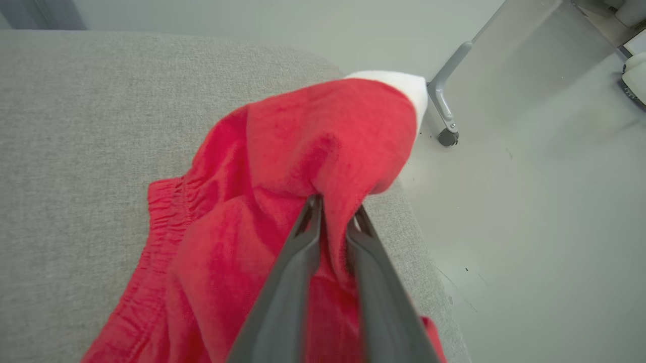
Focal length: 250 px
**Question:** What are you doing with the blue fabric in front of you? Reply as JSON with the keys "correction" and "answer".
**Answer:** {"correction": "The fabric is red, not blue.", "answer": "It is held between the gripper fingers."}

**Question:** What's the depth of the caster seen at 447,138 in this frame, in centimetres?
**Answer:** Approximately 75.2 cm

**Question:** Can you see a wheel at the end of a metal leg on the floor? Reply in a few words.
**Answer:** Yes, there is one.

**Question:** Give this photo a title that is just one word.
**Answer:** Grasping

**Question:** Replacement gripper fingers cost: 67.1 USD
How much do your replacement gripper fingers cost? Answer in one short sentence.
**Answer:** They cost 67.1 USD.

